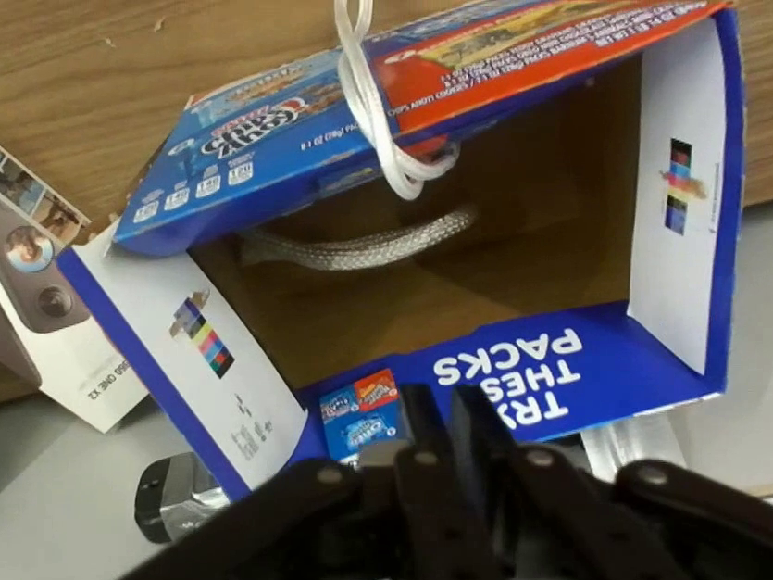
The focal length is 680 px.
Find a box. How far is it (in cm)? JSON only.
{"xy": [559, 308], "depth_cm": 36.6}
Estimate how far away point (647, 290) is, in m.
0.332
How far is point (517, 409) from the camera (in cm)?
31.9
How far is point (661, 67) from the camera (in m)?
0.277
